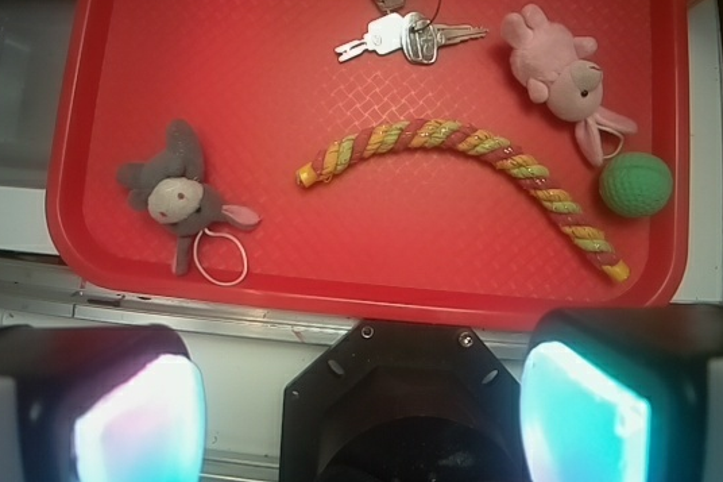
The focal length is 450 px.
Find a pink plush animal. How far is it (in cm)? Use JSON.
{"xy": [560, 78], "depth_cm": 27.1}
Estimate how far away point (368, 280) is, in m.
0.282
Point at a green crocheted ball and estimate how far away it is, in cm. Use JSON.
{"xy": [634, 184], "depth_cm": 25.6}
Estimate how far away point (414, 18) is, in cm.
29.3
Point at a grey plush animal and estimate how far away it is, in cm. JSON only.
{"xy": [178, 193], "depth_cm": 26.5}
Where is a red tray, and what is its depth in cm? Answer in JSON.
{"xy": [238, 16], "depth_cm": 30.1}
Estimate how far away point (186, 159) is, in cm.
27.6
